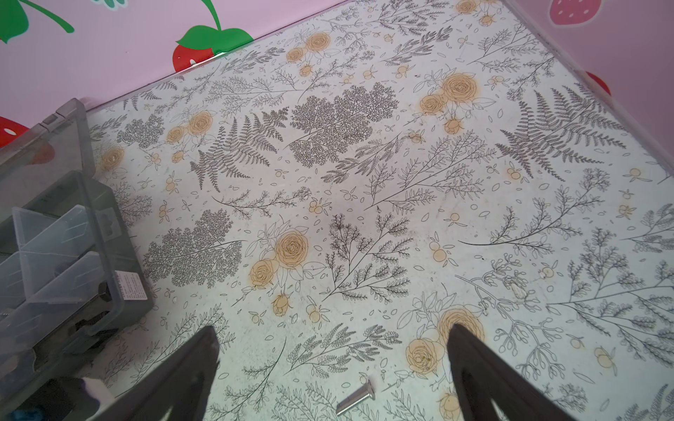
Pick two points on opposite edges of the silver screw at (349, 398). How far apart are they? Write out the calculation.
Actual span ≈ 3.8 cm
Edge pixels: (336, 405), (373, 388)
Span in the image = √((373 − 336)² + (405 − 388)²) = 41 px
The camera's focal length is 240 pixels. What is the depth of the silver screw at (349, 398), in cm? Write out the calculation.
Depth = focal length × actual span / span in the image = 240 × 3.8 / 41 = 22.2 cm
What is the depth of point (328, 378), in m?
0.22
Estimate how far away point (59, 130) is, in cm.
40.3
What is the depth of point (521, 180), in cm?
25.2
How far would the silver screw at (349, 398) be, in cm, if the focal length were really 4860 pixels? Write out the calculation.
Depth = focal length × actual span / span in the image = 4860 × 3.8 / 41 = 450.4 cm
